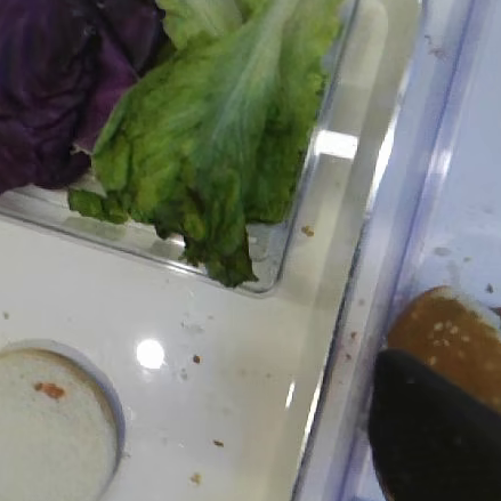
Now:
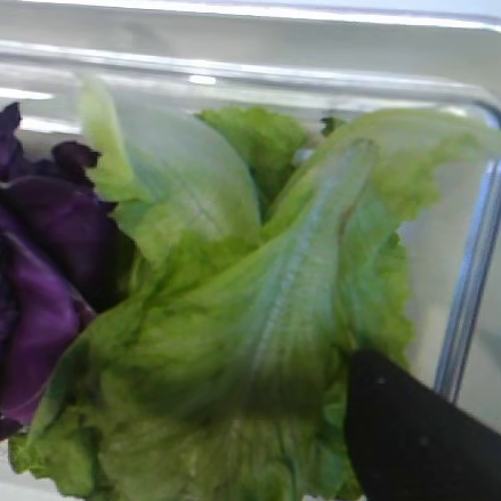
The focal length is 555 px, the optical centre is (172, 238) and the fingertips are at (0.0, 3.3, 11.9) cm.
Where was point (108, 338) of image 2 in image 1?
[151, 78]
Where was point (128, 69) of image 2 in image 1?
out of view
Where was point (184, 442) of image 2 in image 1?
[183, 136]
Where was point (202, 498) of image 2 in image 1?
[189, 173]
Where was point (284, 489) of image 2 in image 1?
[235, 186]
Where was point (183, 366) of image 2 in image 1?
[190, 89]
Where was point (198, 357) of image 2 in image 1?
[199, 84]
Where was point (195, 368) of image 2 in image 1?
[197, 90]
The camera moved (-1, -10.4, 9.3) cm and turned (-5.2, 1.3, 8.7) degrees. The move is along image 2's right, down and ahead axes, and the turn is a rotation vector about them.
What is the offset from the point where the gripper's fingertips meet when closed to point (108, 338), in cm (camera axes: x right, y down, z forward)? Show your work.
Match in image 1: (151, 78)
Lens distortion: small
Without the rotation = (151, 78) rotated by (5.2, -1.3, -8.7) degrees = (109, 28)
Parallax in y = 28 - 338 = -310 px
Pixels from centre = 28 - 238 = -210 px
Depth = (focal length * move down - pixels from centre * move ahead) / parallax = (555 * (-10.4) - (-210) * 9.3) / (-310) = (-5772 - (-1953)) / (-310) = -3819 / (-310) = 12.3 cm
Right of the camera = (x - centre x) * depth / focal length = (108 - 172) * 12.3 / 555 = -1.4 cm
Down from the camera = (y - centre y) * depth / focal length = (338 - 238) * 12.3 / 555 = 2.2 cm
From the fingertips = (right, down, depth) - fingertips = (-1.4, 2.2, 12.3) - (0.0, 3.3, 11.9) = (-1.4, -1.1, 0.4) cm
Between the fingers? maybe
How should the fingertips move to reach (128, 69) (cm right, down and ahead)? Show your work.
Match in image 1: out of view, so can't triangulate
Depth ~ 15.8 cm
Right of the camera = (x - centre x) * depth / focal length = (128 - 172) * 15.8 / 555 = -1.3 cm
Down from the camera = (y - centre y) * depth / focal length = (69 - 238) * 15.8 / 555 = -4.8 cm
From the fingertips = (right, down, depth) - fingertips = (-1.3, -4.8, 15.8) - (0.0, 3.3, 11.9) = (-1.3, -8.1, 3.9) cm
Between the fingers? no
